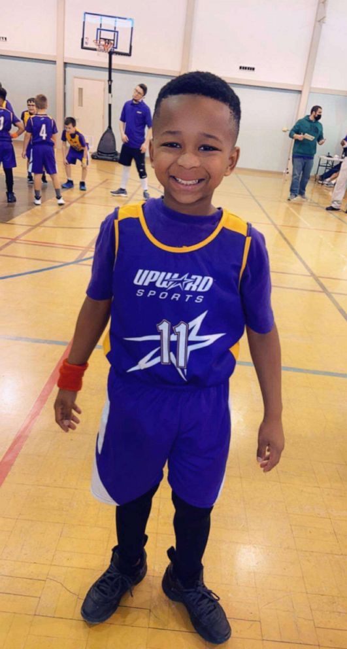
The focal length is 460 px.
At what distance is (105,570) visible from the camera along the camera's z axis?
5.29 ft

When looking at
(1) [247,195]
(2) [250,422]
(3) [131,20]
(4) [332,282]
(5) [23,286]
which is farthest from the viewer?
(3) [131,20]

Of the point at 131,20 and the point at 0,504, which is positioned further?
the point at 131,20

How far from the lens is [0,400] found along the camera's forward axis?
247 cm

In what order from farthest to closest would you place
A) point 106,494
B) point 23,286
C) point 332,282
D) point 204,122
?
1. point 332,282
2. point 23,286
3. point 106,494
4. point 204,122

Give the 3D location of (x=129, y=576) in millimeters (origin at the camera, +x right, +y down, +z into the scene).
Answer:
(-150, 861, 1561)

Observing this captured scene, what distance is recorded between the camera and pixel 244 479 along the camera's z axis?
2.11 meters

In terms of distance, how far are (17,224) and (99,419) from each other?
167 inches

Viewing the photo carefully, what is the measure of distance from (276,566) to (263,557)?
0.06 meters

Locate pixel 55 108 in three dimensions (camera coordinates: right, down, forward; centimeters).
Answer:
(-400, -731, 1544)

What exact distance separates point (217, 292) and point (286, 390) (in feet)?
6.15

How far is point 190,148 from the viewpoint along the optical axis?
41.3 inches

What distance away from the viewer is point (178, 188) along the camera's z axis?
1089 mm

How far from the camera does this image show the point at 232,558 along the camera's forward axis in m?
1.73

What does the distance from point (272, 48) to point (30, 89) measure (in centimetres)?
802

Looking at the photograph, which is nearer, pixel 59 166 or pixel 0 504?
pixel 0 504

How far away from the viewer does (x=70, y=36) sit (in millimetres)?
14562

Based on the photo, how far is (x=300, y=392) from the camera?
283 centimetres

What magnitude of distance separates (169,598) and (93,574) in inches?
11.2

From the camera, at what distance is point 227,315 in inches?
46.3

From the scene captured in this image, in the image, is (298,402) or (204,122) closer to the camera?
(204,122)

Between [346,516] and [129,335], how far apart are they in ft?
4.57

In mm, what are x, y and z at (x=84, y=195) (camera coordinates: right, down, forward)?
(-1564, -2260, 8031)
